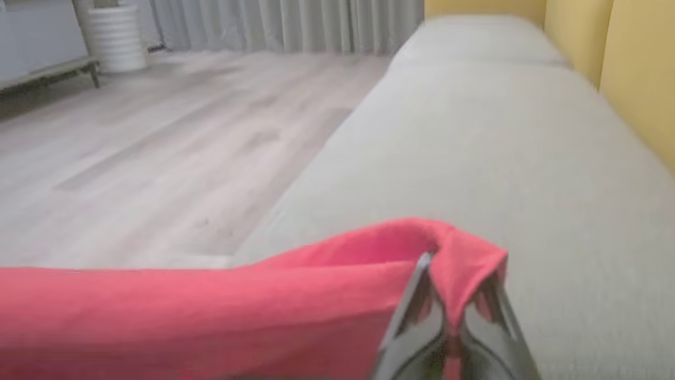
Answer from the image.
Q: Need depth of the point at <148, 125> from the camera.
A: Around 85.5 inches.
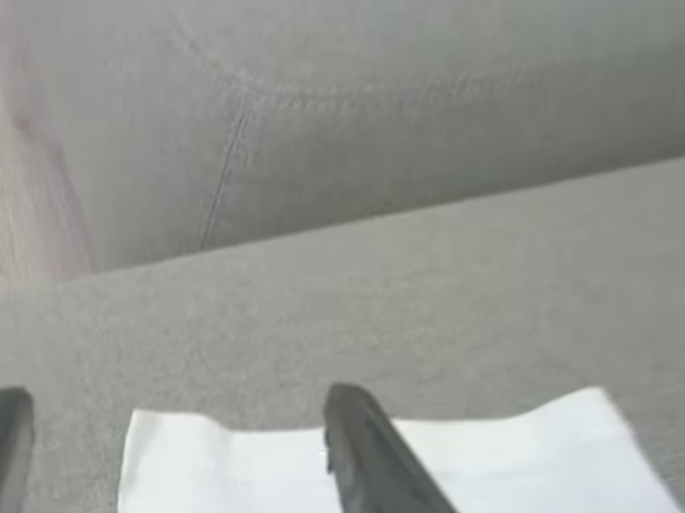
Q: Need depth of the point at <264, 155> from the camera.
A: Around 14.8 inches.
